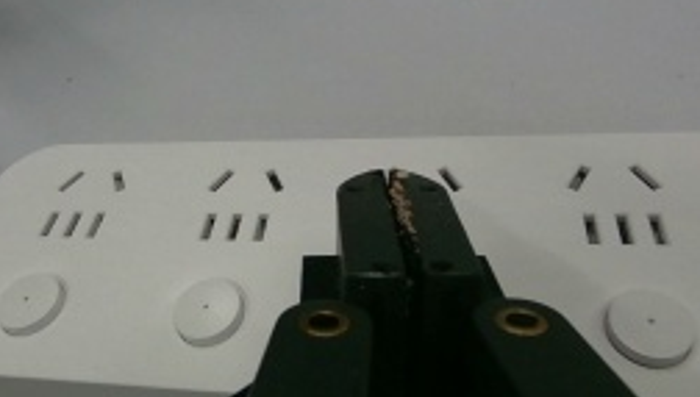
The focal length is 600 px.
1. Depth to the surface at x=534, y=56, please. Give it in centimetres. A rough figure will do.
That's 21 centimetres.
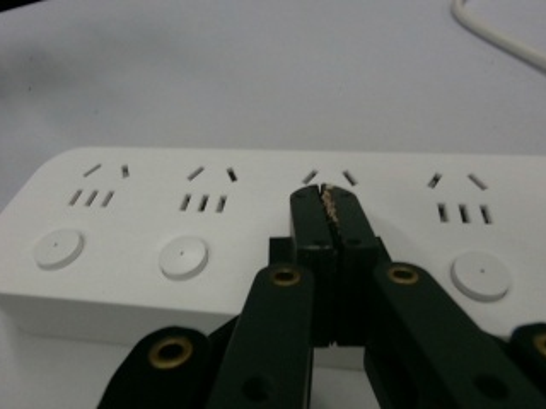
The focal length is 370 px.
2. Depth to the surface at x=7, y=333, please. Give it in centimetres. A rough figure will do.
That's 13 centimetres.
